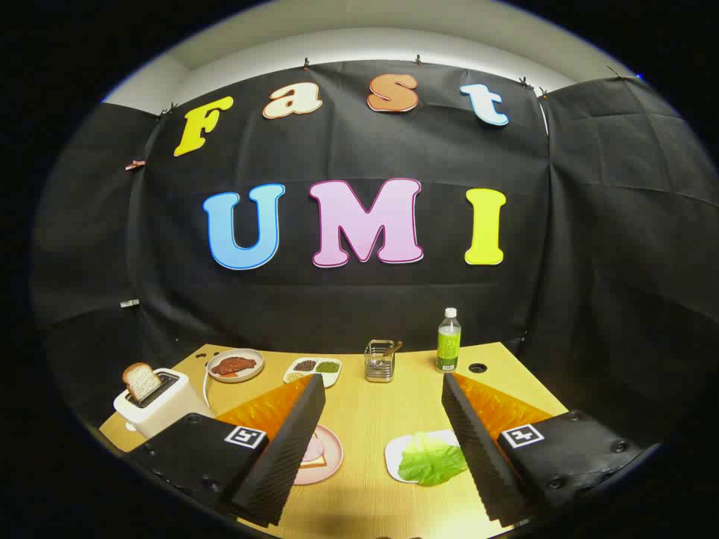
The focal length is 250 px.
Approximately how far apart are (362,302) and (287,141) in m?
0.734

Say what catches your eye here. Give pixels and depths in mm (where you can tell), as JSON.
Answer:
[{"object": "holder", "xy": [380, 361], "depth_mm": 620}, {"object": "pink plate", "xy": [331, 457], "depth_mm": 326}, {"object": "booth wall", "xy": [614, 247]}, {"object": "bottle", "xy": [448, 343], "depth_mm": 592}, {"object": "leafy greens", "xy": [431, 459], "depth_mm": 300}, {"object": "worktop", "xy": [367, 419], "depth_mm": 458}]

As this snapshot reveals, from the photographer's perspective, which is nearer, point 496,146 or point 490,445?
point 490,445

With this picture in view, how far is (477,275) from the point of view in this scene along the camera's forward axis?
82.0 centimetres

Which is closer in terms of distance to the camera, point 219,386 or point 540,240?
point 219,386

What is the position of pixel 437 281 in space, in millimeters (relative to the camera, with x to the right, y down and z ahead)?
(274, 49, 830)

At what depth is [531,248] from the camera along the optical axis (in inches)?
31.21

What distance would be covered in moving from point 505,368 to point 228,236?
1.066 metres

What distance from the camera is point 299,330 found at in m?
0.879

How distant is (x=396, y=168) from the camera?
2.521 ft

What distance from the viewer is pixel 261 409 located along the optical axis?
0.094 meters

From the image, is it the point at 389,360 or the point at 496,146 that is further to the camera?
the point at 496,146

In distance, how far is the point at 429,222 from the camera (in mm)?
796

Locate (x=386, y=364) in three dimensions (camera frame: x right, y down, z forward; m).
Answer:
(0.069, 0.293, 0.615)

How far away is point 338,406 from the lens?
0.514 meters

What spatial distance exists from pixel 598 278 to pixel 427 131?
0.876 meters

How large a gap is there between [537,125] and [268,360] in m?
1.576

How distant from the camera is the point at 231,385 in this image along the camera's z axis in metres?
0.600
